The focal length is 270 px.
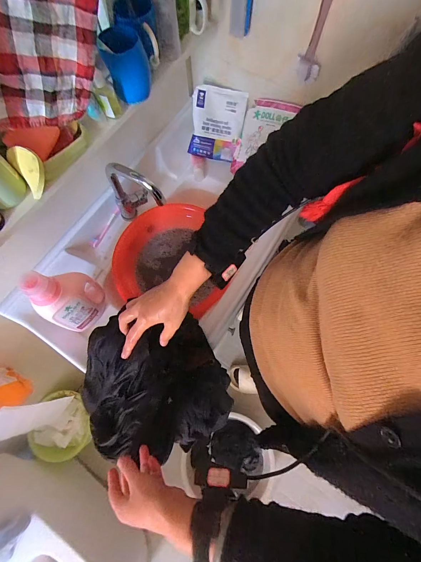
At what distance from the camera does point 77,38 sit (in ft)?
1.077

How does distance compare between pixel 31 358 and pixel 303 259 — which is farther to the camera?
pixel 31 358

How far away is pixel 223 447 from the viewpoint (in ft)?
3.795

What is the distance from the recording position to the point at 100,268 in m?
0.771

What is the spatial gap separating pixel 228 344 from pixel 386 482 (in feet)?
3.943

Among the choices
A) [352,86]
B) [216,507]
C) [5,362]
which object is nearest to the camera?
[352,86]

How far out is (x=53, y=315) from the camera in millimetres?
547

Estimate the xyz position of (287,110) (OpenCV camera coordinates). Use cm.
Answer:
(20.7, -45.8, 72.4)

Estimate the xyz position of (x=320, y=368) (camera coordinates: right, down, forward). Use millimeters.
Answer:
(119, 94, 292)

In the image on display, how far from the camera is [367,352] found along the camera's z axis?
8.22 inches

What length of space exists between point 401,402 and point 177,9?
74.1 cm

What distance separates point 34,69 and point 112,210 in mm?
454

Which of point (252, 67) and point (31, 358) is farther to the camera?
point (31, 358)

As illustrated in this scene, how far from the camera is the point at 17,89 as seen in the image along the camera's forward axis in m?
0.339

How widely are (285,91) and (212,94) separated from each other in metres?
0.221

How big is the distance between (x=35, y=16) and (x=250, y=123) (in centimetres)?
60.7

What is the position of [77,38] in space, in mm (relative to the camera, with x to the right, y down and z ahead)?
(-162, -295, 328)

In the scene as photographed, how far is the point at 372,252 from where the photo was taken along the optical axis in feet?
0.682

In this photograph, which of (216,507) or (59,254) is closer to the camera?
(216,507)

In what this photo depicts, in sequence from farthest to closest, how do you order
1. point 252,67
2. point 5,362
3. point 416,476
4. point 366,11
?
point 5,362
point 252,67
point 366,11
point 416,476

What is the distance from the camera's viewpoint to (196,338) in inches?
24.44

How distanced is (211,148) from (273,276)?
2.007ft

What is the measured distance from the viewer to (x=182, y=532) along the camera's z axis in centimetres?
31.6
